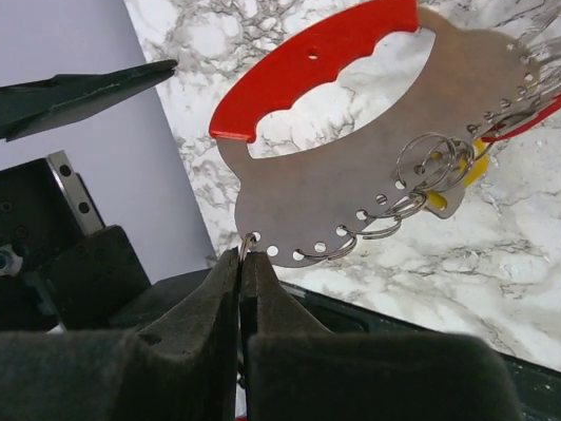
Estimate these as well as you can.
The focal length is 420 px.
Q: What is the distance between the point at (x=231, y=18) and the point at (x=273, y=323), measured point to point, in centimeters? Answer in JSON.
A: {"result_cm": 44.8}
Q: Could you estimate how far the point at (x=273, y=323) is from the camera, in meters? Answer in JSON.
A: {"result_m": 0.082}
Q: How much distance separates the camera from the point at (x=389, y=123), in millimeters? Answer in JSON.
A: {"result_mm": 183}
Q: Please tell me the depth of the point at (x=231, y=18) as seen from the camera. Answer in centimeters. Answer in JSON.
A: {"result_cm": 45.9}
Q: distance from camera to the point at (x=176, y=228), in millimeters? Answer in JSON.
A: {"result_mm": 760}
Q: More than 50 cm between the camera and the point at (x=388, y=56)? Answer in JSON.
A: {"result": false}
